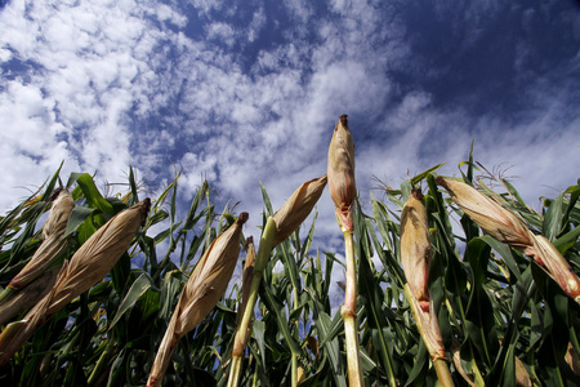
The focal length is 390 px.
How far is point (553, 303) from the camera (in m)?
0.64
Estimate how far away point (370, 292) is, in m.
0.75
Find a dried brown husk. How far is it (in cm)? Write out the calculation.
Pixel: (416, 248)
Opposite edges: (413, 190), (422, 308)
Span in pixels = √((422 − 413)² + (308 − 190)²) = 118 px
True span ≈ 19.0 cm
Distance from the camera = focal length × true span ÷ span in pixels = 390 × 19.0 ÷ 118 = 62.8 cm
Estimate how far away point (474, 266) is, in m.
0.76
